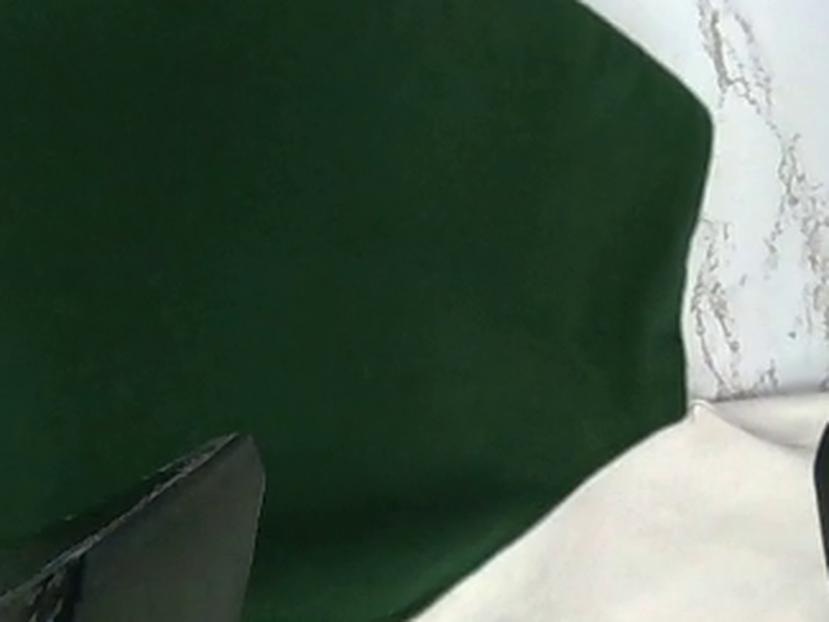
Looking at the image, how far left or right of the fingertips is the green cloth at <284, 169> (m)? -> That's 0.07 metres to the left.
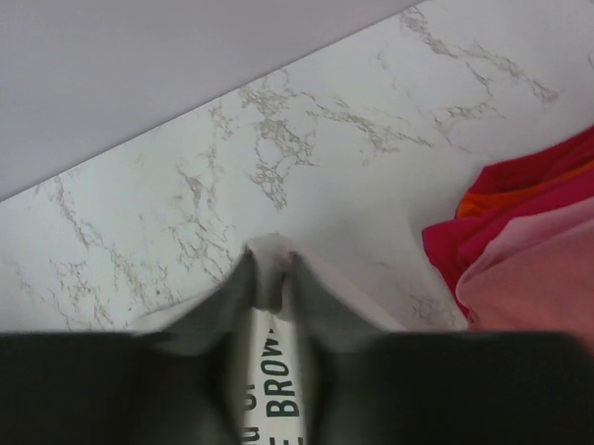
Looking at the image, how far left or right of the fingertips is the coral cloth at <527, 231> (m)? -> That's 0.15 metres to the right.
